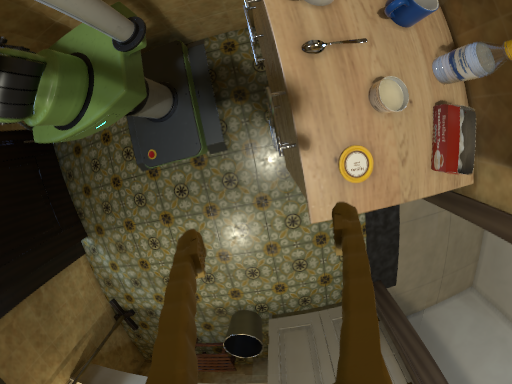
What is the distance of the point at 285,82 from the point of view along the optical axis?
380mm

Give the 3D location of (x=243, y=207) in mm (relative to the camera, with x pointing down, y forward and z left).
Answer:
(88, 1313, 71)

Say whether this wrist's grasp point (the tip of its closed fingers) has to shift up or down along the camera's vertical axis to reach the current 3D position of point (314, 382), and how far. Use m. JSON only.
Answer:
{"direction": "down", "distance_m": 0.899}

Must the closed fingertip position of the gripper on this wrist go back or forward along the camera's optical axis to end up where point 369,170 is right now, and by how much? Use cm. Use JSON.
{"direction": "forward", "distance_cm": 22.7}

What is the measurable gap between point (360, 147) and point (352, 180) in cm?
6.3

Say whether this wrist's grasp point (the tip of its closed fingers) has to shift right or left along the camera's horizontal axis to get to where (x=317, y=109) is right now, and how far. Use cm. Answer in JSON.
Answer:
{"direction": "right", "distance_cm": 10.1}

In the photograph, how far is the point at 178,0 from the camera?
2.243 ft

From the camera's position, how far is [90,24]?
260 mm

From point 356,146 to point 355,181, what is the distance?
0.07 meters

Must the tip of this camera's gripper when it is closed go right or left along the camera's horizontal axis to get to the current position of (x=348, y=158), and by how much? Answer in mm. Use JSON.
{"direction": "right", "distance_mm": 159}

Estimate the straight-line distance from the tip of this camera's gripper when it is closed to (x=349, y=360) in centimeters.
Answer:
12.6

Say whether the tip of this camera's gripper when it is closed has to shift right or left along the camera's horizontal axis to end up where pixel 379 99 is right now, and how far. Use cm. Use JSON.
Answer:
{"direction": "right", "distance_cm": 20.1}

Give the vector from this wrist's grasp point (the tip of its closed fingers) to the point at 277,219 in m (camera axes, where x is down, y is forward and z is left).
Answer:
(0.128, 1.148, -0.115)

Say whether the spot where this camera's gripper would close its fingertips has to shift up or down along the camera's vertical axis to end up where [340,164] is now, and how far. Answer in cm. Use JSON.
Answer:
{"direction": "up", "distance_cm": 7.9}

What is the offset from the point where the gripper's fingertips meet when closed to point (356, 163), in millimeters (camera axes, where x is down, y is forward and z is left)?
(-82, 226, -176)

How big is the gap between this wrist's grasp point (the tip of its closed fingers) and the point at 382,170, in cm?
34.0

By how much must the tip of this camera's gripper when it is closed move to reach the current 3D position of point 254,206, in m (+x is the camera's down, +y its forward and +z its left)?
(0.052, 1.137, 0.017)

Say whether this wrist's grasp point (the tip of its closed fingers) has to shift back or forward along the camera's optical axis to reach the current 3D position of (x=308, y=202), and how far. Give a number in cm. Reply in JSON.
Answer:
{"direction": "forward", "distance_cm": 25.5}

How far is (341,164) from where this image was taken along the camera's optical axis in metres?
0.40

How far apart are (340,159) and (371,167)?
65 mm
